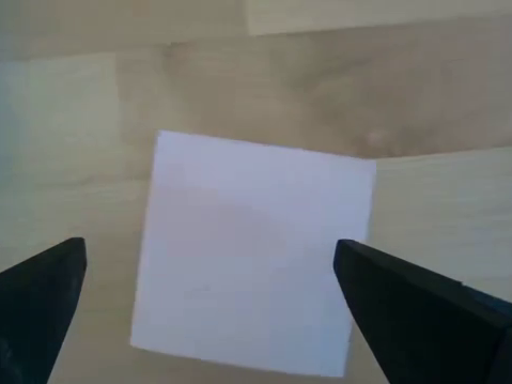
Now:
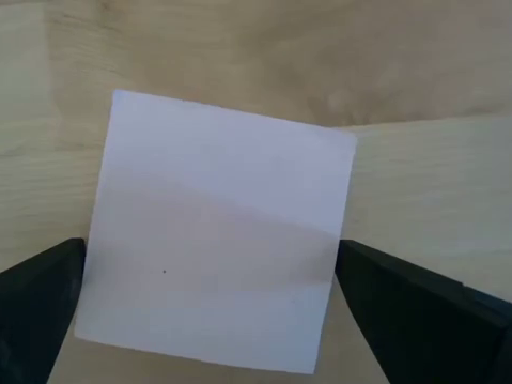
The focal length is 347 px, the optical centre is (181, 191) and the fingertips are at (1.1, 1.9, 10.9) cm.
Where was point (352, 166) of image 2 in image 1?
[372, 189]
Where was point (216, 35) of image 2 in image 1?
[267, 78]
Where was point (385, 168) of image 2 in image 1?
[419, 196]
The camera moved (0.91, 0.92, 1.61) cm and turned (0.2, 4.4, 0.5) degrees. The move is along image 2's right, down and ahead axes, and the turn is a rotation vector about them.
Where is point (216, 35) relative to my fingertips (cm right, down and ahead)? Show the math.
Match in image 1: (267, 78)
Lens distortion: small
With the camera's turn undone = (267, 78) rotated by (-0.2, -4.4, -0.5) degrees = (238, 80)
Parallax in y = 80 - 35 = 45 px
Pixels from centre = 80 - 191 = -111 px
Depth = (focal length × move down - pixels from centre × move ahead) / parallax = (347 × 0.92 - (-111) × 1.61) / 45 = (319.24 - (-178.71)) / 45 = 497.95 / 45 = 11.1 cm
Right of the camera = (x - centre x) × depth / focal length = (216 - 181) × 11.1 / 347 = 1.1 cm
Down from the camera = (y - centre y) × depth / focal length = (35 - 191) × 11.1 / 347 = -5.0 cm
Offset = (right, down, depth) - fingertips = (1.1, -5.0, 11.1) - (1.1, 1.9, 10.9) = (0.0, -6.9, 0.2) cm
Is that point where the fingertips would close? no
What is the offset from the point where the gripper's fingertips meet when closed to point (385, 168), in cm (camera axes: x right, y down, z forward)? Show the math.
Match in image 1: (419, 196)
Lens distortion: small
With the camera's turn undone = (419, 196) rotated by (-0.2, -4.4, -0.5) degrees = (382, 195)
Parallax in y = 195 - 168 = 27 px
Pixels from centre = 195 - 191 = 4 px
Depth = (focal length × move down - pixels from centre × move ahead) / parallax = (347 × 0.92 - 4 × 1.61) / 27 = (319.24 - 6.44) / 27 = 312.8 / 27 = 11.6 cm
Right of the camera = (x - centre x) × depth / focal length = (385 - 181) × 11.6 / 347 = 6.8 cm
Down from the camera = (y - centre y) × depth / focal length = (168 - 191) × 11.6 / 347 = -0.8 cm
Offset = (right, down, depth) - fingertips = (6.8, -0.8, 11.6) - (1.1, 1.9, 10.9) = (5.7, -2.7, 0.7) cm
Is that point where the fingertips would close? no
